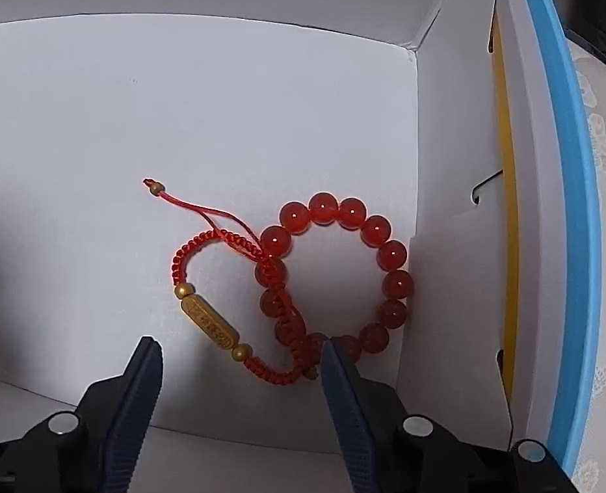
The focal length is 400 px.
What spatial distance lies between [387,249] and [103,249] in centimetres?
13.3

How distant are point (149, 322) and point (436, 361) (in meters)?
0.124

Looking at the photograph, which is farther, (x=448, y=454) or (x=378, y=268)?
(x=378, y=268)

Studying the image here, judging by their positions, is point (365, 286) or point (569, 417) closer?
point (569, 417)

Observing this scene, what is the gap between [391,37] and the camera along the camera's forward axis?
0.204m

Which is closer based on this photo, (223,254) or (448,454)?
(448,454)

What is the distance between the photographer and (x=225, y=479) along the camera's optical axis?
0.409 ft

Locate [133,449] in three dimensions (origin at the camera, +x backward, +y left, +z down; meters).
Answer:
(-0.077, 0.037, 0.047)

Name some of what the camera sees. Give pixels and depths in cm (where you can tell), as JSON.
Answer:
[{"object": "gold charm", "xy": [210, 324], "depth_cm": 16.8}, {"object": "red bead bracelet", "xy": [340, 268]}]

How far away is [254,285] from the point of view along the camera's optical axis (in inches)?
6.96

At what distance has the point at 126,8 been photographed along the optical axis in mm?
190

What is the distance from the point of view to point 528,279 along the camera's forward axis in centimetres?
9.5

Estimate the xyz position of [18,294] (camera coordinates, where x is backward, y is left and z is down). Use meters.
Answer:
(-0.162, 0.140, 0.024)

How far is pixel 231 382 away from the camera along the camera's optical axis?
17.0 cm

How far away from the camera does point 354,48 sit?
0.206 m

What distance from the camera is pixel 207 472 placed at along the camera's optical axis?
0.127 m

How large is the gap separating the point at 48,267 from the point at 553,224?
0.666 ft
